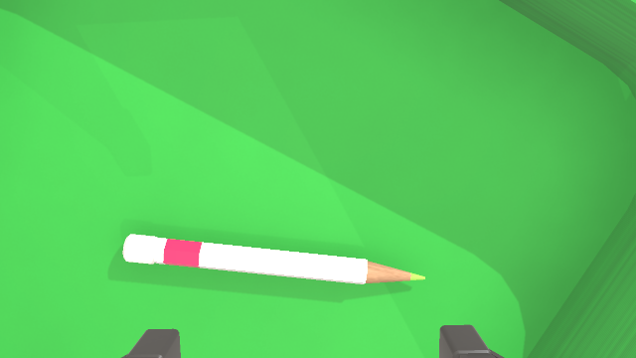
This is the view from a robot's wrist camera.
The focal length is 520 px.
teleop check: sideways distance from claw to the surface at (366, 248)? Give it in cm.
Maybe 2.1 cm to the right.
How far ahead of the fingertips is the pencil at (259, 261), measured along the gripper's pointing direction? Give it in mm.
Around 50 mm to go.
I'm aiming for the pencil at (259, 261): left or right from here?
Left!
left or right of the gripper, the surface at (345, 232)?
Pretty sure it's right.
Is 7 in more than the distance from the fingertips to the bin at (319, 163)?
Yes
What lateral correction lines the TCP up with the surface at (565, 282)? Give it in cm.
It comes to 10.1 cm to the right.
